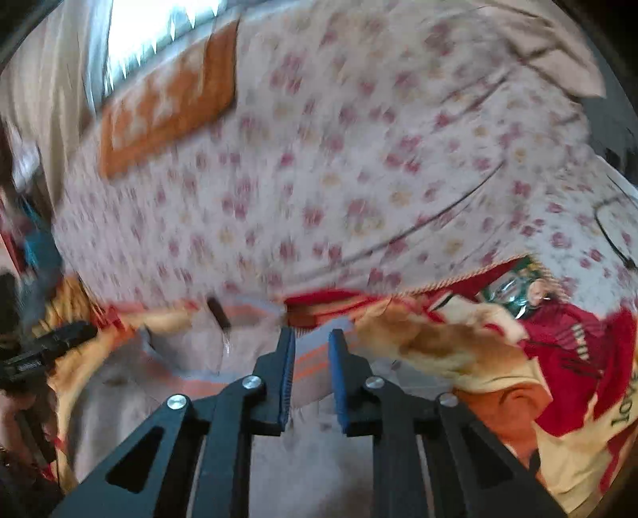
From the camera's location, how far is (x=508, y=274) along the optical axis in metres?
0.22

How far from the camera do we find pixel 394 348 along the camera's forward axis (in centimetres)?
23.0

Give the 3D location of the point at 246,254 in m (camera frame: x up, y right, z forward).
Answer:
(0.026, -0.091, 0.350)

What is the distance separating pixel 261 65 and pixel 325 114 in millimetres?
137

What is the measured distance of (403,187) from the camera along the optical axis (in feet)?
0.95

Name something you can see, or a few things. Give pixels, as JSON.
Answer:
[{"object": "thin dark cable", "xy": [609, 239]}, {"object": "red printed fabric", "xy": [566, 359]}]

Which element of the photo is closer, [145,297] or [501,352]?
[501,352]

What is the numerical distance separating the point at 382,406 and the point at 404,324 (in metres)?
0.18

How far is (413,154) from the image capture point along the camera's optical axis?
28.7cm

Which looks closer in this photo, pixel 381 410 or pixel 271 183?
pixel 381 410

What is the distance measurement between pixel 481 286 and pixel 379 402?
267 mm

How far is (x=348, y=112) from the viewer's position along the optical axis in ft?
0.97

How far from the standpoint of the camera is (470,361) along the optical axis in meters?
0.17

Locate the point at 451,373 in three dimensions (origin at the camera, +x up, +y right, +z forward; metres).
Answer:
(-0.087, 0.123, 0.173)

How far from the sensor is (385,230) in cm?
29.9

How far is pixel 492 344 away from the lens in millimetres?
161

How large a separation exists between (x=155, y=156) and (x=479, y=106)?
572mm

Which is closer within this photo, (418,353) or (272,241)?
(418,353)
